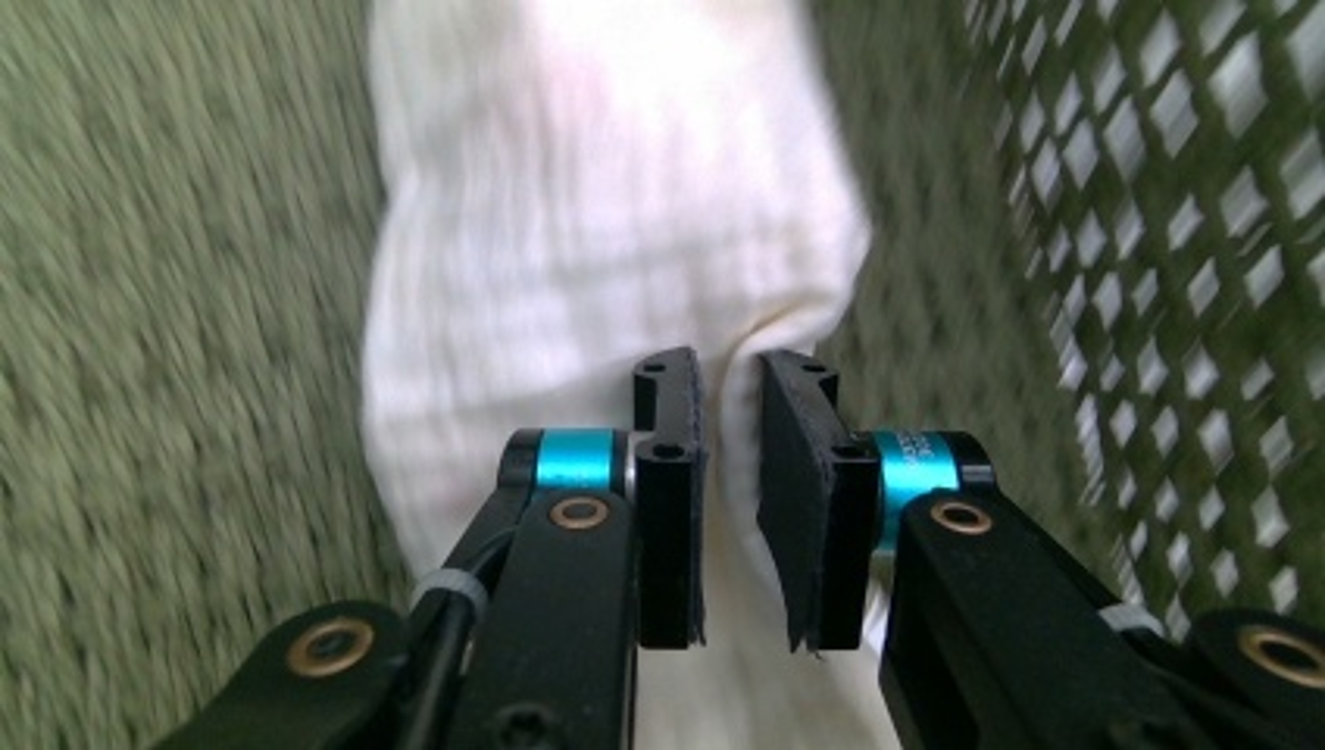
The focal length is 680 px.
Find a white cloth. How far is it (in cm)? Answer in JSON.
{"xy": [626, 214], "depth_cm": 11.1}
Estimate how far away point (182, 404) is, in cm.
12.1
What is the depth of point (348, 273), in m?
0.126
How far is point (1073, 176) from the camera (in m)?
0.130
